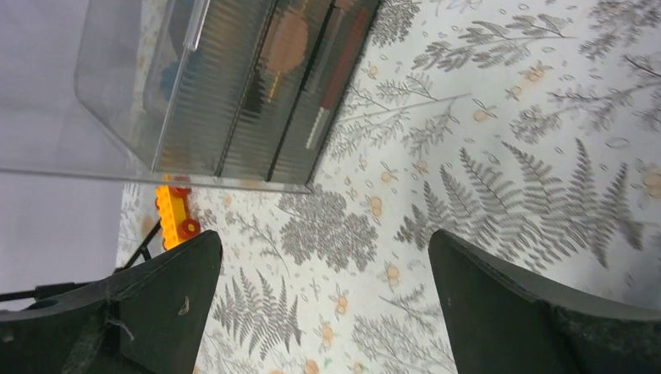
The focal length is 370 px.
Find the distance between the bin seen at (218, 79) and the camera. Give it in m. 0.249 m
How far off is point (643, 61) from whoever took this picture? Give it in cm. 20.9 cm
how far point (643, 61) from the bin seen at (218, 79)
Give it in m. 0.257 m
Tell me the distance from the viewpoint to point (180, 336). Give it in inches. 4.2 in
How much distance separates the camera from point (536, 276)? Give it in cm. 9.4 cm
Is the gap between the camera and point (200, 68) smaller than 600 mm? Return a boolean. True
